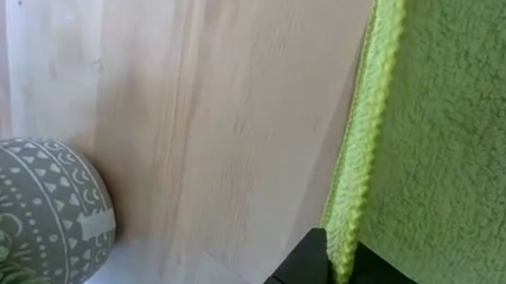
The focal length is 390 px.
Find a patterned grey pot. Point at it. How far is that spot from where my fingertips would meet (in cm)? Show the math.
Where the fingertips would meet: at (335, 249), depth: about 11.0 cm
Patterned grey pot: at (55, 218), depth: about 18.8 cm
Forward = object depth - fingertip depth = 18.8 - 11.0 = 7.8 cm
Right of the fingertips: about -13.0 cm
Down from the fingertips: about -0.1 cm
Straight-line distance = sqrt(forward^2 + right^2 + down^2) = sqrt(7.8^2 + (-13.0)^2 + (-0.1)^2) = 15.2 cm
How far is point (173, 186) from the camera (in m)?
0.197
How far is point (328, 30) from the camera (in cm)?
13.4
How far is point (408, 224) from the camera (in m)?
0.136
